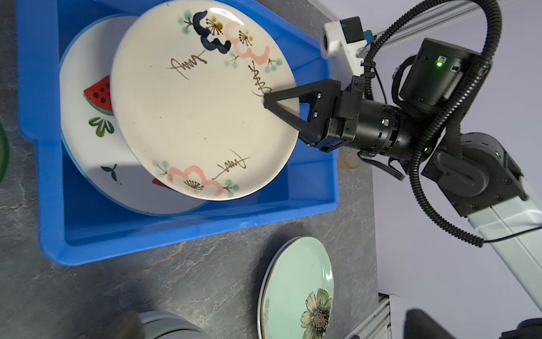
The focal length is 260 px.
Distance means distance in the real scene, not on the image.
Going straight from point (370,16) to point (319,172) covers 513 mm.
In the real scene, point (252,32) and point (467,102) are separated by 239 mm, point to point.
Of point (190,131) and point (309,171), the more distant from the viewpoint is point (309,171).
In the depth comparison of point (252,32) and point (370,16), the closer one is point (252,32).
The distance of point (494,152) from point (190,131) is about 313 mm.
